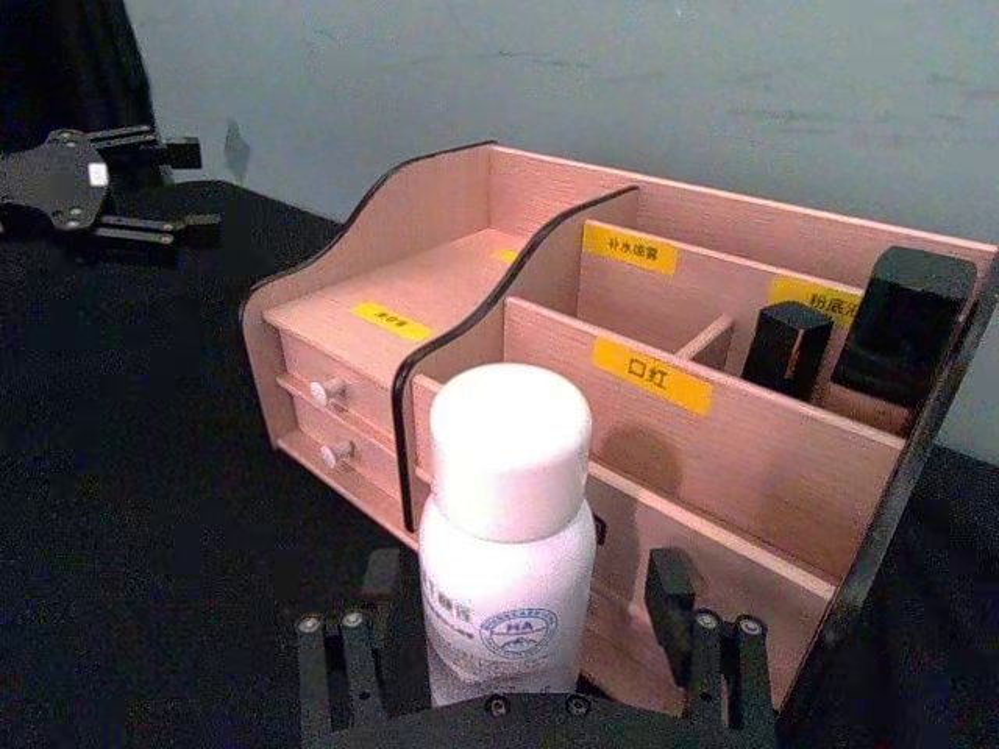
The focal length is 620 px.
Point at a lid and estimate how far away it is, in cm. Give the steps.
Location: (508, 422)
Edges: (511, 364), (511, 542)
Span in the image = 542 - 364 = 178 px
Real span ≈ 4.0 cm
Distance = focal length · real span / span in the image = 620 · 4.0 / 178 = 13.9 cm
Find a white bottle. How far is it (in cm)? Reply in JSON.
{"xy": [508, 545], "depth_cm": 13.4}
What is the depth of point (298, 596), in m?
0.26
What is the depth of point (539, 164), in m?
0.37
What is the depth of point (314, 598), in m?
0.26
